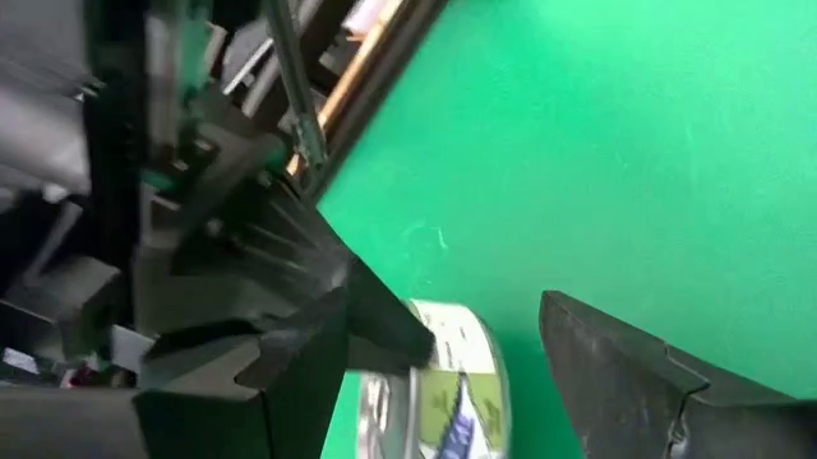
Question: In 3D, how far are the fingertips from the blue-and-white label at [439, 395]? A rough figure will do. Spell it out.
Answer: Three centimetres

